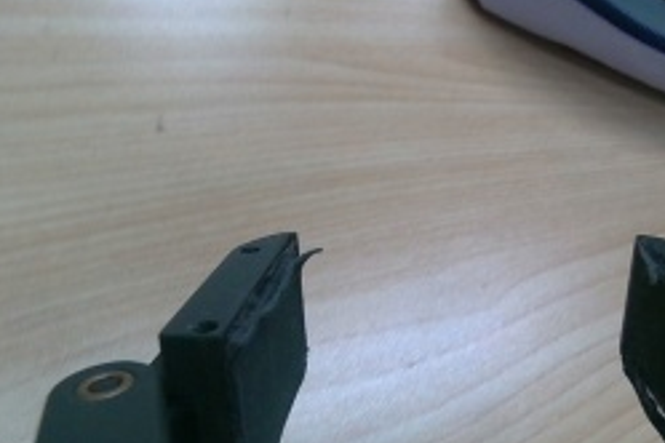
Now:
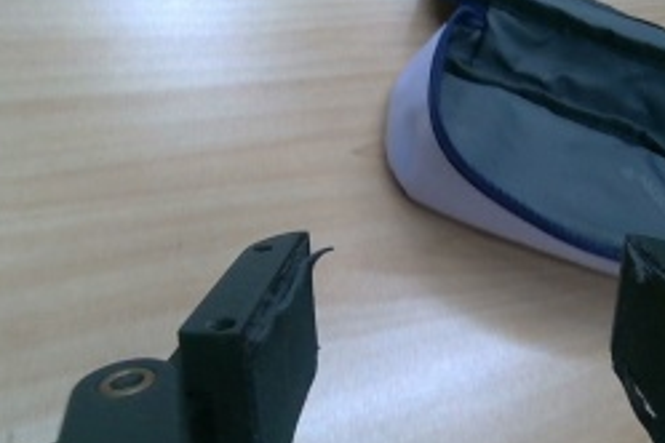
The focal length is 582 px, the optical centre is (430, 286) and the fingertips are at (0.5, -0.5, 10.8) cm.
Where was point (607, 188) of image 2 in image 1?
[655, 32]
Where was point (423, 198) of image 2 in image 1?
[496, 9]
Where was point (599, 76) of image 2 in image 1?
out of view
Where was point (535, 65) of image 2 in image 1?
out of view
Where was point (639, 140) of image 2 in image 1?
out of view
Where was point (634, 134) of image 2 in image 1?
out of view
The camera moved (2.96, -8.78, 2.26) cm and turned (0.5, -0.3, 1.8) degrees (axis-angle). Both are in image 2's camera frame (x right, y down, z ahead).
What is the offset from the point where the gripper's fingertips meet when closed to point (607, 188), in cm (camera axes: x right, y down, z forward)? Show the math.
In image 1: (655, 32)
Lens distortion: small
Corrected for the turn = (655, 32) rotated by (-0.5, 0.3, -1.8) degrees = (650, 31)
Shift in y = 31 - 188 = -157 px
Pixels from centre = 31 - 286 = -255 px
Depth = (focal length · move down - pixels from centre · move ahead) / shift = (582 · (-8.78) - (-255) · 2.26) / (-157) = (-5109.96 - (-576.3)) / (-157) = -4533.66 / (-157) = 28.9 cm
Right of the camera = (x - centre x) · depth / focal length = (607 - 430) · 28.9 / 582 = 8.8 cm
Down from the camera = (y - centre y) · depth / focal length = (188 - 286) · 28.9 / 582 = -4.9 cm
From the fingertips = (right, down, depth) - fingertips = (8.8, -4.9, 28.9) - (0.5, -0.5, 10.8) = (8.3, -4.4, 18.1) cm
Between the fingers? no
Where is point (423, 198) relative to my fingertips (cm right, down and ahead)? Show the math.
In image 1: (496, 9)
Lens distortion: small
Corrected for the turn = (496, 9) rotated by (-0.5, 0.3, -1.8) degrees = (490, 13)
Shift in y = 13 - 198 = -185 px
Pixels from centre = 13 - 286 = -273 px
Depth = (focal length · move down - pixels from centre · move ahead) / shift = (582 · (-8.78) - (-273) · 2.26) / (-185) = (-5109.96 - (-616.98)) / (-185) = -4492.98 / (-185) = 24.3 cm
Right of the camera = (x - centre x) · depth / focal length = (423 - 430) · 24.3 / 582 = -0.3 cm
Down from the camera = (y - centre y) · depth / focal length = (198 - 286) · 24.3 / 582 = -3.7 cm
From the fingertips = (right, down, depth) - fingertips = (-0.3, -3.7, 24.3) - (0.5, -0.5, 10.8) = (-0.8, -3.2, 13.5) cm
Between the fingers? no
